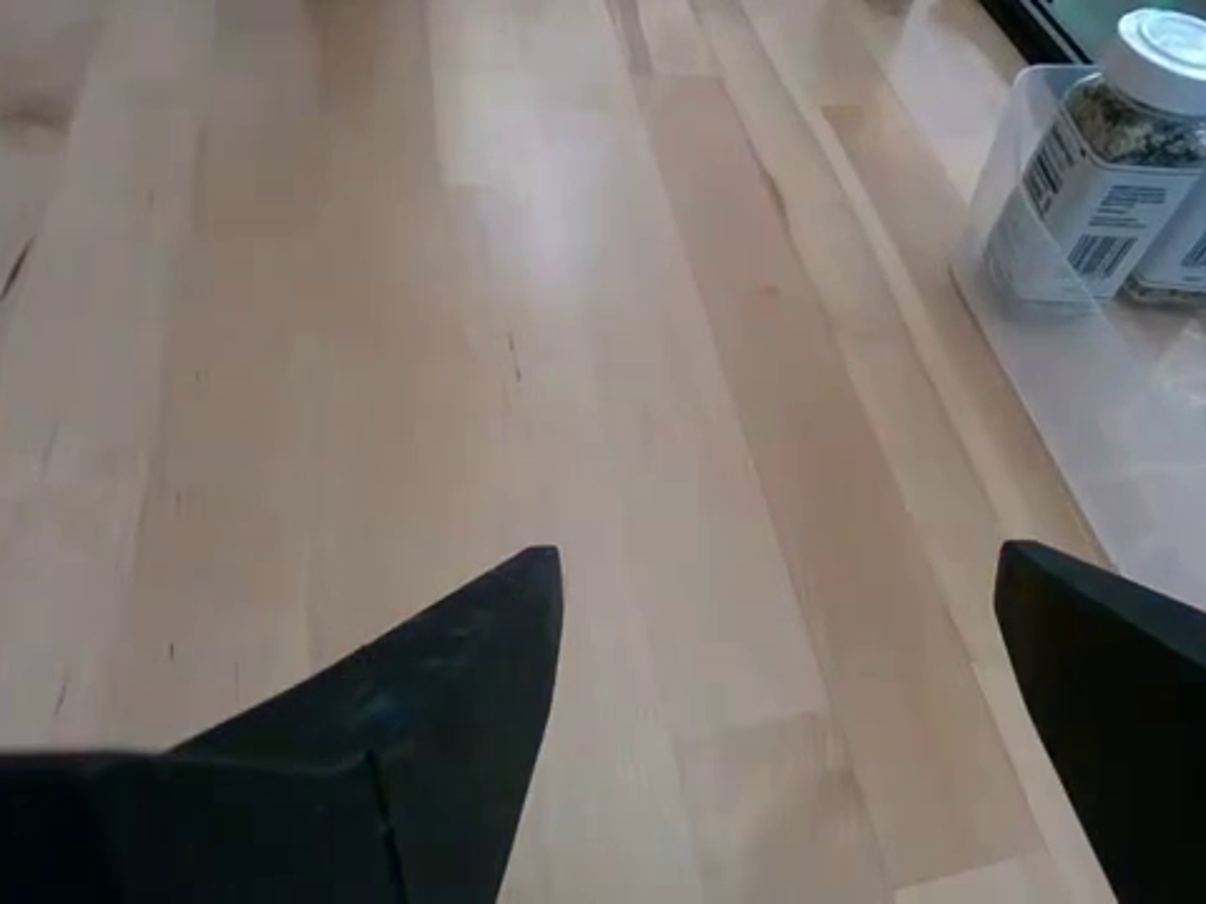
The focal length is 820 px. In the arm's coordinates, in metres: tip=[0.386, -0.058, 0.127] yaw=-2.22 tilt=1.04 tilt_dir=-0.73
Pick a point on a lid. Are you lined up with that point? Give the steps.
Lid: at (1179, 64)
Where the gripper would land, going straight down: (663, 841)
Gap right in the image ≈ 0.143 m
Gap up in the image ≈ 0.202 m
Image right, in the arm's axes = (cos(yaw), sin(yaw)) = (cos(-2.22), sin(-2.22)) = (-0.605, -0.797)
Image up, in the arm's axes = (-sin(yaw), cos(yaw)) = (0.797, -0.605)
Move = gap right * image right + gap up * image up = 0.143 * (-0.605, -0.797) + 0.202 * (0.797, -0.605) = (0.074, -0.236) m
Target = tip + move = (0.386, -0.058) + (0.074, -0.236) = (0.460, -0.294) m
Length of the move = sqrt(0.074^2 + (-0.236)^2) = 0.247 m
Lined up (within 0.02 m)? 0.247 >= 0.02, so no
